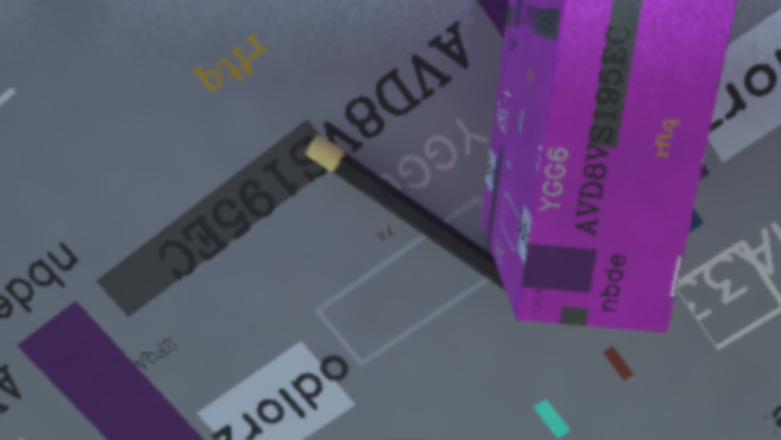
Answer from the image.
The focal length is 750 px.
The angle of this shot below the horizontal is 73 deg.
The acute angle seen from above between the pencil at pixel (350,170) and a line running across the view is 35 deg.
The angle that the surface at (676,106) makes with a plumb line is 90 deg.
